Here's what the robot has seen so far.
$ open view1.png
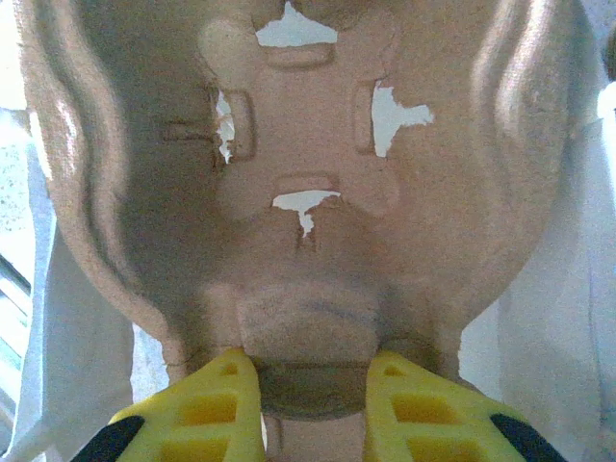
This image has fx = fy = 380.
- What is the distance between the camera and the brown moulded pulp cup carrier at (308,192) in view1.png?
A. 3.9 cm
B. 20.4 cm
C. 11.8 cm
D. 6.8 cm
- C. 11.8 cm
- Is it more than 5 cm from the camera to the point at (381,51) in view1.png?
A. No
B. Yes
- B. Yes
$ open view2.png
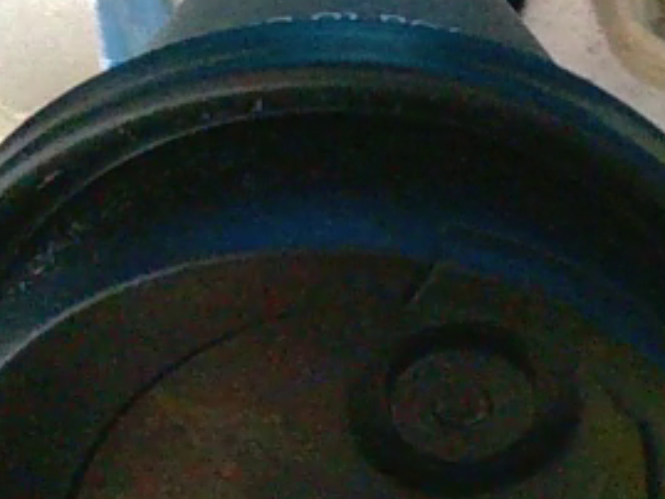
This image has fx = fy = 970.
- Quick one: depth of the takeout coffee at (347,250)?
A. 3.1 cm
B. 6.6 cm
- B. 6.6 cm
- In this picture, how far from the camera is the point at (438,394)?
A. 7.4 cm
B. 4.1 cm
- A. 7.4 cm
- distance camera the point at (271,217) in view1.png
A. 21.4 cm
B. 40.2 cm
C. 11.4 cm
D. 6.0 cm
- C. 11.4 cm
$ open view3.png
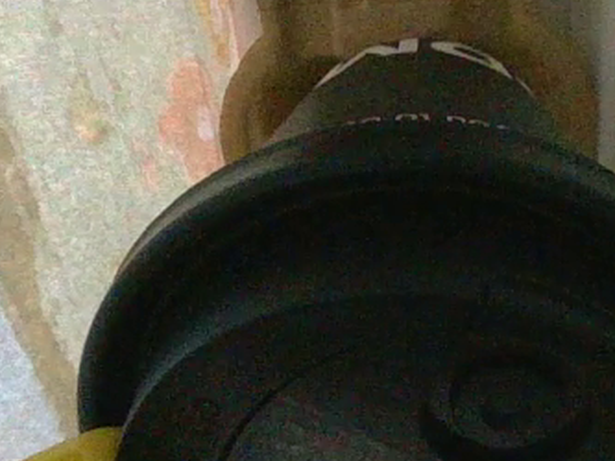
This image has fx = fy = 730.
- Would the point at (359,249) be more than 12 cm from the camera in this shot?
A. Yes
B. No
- B. No
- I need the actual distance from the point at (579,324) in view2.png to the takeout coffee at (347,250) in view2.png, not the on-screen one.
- 1.7 cm.
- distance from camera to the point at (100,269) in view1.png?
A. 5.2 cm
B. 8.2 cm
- B. 8.2 cm
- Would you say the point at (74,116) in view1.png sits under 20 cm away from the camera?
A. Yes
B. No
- A. Yes
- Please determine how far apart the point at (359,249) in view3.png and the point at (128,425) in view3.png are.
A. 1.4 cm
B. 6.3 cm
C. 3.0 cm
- C. 3.0 cm
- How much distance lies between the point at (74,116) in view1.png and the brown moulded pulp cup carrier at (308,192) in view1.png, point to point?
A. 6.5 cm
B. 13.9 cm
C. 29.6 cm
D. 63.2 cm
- A. 6.5 cm
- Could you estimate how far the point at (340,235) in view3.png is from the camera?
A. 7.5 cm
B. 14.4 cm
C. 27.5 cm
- A. 7.5 cm
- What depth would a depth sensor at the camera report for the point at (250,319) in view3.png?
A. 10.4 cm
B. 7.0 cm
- B. 7.0 cm
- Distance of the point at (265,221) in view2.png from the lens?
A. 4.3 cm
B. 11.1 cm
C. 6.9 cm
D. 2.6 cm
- C. 6.9 cm
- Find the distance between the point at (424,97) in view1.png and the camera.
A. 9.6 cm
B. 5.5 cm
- A. 9.6 cm
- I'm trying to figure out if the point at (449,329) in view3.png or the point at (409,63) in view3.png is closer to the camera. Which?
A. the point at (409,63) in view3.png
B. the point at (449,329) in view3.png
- B. the point at (449,329) in view3.png
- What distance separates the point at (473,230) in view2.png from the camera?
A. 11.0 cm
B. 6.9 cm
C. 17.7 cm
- B. 6.9 cm
